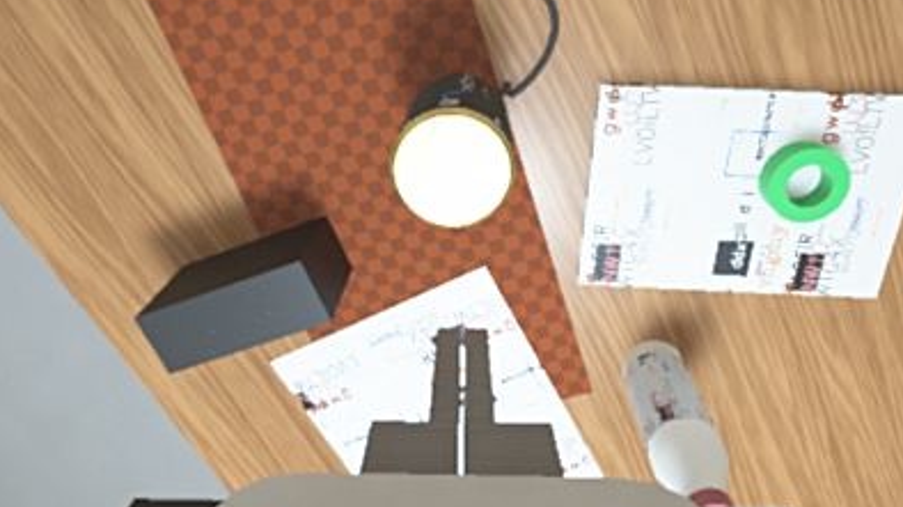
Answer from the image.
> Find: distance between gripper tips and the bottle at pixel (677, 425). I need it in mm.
331 mm
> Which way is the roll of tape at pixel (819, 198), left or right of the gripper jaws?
Right
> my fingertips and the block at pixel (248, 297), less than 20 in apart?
Yep
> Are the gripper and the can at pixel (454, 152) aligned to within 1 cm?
Nope
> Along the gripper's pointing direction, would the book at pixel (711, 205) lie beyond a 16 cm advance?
Yep
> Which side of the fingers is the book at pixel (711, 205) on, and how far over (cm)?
18.6 cm right
